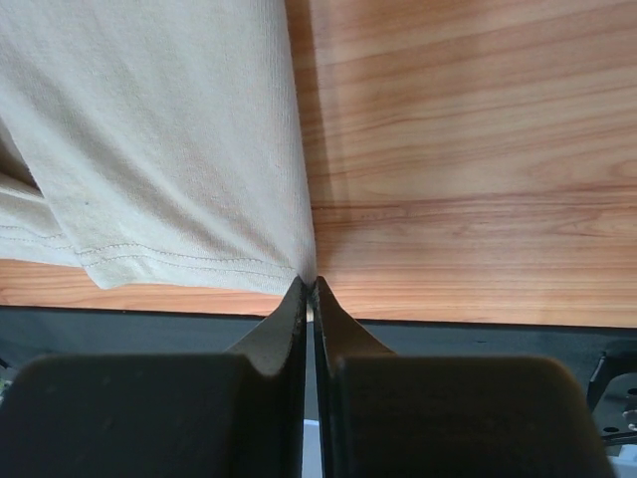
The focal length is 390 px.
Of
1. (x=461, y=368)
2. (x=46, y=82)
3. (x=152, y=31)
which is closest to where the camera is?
(x=461, y=368)

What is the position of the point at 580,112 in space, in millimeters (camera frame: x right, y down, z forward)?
(65, -31, 93)

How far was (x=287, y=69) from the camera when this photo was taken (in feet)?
0.329

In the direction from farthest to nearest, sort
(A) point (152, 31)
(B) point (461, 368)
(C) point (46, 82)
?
(C) point (46, 82), (A) point (152, 31), (B) point (461, 368)

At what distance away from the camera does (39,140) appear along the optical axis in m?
0.139

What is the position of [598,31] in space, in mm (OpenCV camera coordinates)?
(61, -44, 81)

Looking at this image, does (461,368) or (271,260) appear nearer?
(461,368)

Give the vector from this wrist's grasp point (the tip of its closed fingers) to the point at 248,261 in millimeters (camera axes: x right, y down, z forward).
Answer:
(-26, -10, 10)

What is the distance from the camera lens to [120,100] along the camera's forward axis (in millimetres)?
123

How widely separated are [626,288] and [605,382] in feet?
0.182

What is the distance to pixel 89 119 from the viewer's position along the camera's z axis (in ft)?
0.429

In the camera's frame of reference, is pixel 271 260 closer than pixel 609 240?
No

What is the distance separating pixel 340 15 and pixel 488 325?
5.16 inches

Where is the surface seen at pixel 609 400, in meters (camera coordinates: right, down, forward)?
(0.131, 0.072, 0.168)

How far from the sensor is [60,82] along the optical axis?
4.84 inches

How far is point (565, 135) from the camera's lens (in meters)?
0.098

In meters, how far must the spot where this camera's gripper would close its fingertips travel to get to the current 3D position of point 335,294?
0.021

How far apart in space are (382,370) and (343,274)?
0.124 metres

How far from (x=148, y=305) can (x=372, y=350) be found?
0.544 ft

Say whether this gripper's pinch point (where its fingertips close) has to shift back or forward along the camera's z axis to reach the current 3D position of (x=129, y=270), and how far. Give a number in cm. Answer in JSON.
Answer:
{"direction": "forward", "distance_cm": 3.5}

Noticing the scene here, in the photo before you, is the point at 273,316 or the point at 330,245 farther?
the point at 330,245

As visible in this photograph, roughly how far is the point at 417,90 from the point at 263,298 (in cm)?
11.8

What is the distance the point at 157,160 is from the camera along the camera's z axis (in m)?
0.136

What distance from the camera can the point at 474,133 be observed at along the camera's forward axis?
0.103 m

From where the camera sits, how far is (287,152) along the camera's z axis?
11.9cm

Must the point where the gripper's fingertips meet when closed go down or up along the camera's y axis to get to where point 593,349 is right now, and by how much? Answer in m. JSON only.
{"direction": "down", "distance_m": 0.025}

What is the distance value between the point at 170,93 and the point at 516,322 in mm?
153
